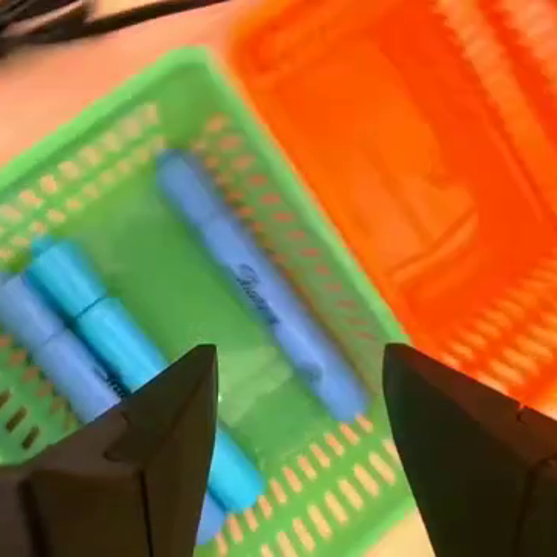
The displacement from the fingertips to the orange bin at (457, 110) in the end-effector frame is 72 mm right, 52 mm up and 125 mm forward.
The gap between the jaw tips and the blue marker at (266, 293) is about 73 mm.
